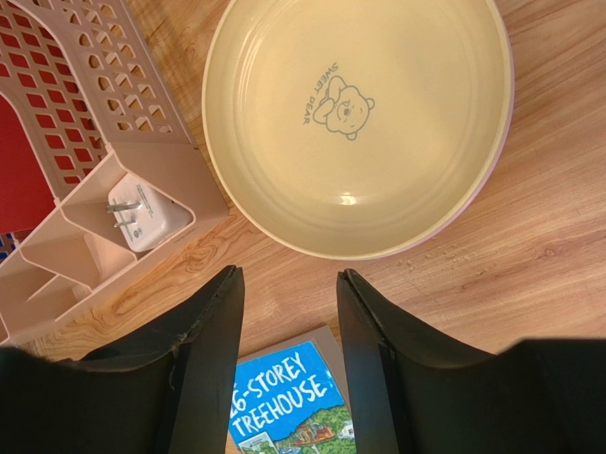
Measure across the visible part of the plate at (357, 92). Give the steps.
Actual size ≈ 19.2 cm
Edge pixels: (204, 129), (507, 129)
Apparent size = 507 − 204 = 303 px
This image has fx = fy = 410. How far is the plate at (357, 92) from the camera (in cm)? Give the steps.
Distance = focal length × actual size ÷ apparent size = 410 × 19.2 ÷ 303 = 26.0 cm
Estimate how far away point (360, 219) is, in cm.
27.1
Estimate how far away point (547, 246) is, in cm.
23.6
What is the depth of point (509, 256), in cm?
24.6
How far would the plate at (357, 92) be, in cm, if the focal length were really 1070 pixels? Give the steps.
Distance = focal length × actual size ÷ apparent size = 1070 × 19.2 ÷ 303 = 67.8 cm
